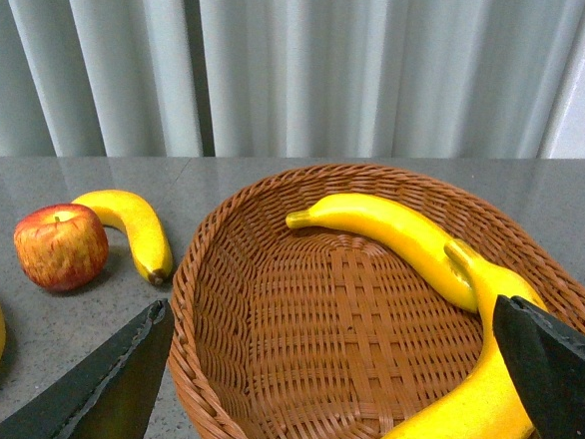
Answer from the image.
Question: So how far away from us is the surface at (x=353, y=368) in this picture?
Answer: roughly 25.8 cm

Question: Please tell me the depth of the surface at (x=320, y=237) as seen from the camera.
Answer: roughly 38.9 cm

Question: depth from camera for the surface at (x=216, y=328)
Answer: roughly 25.4 cm

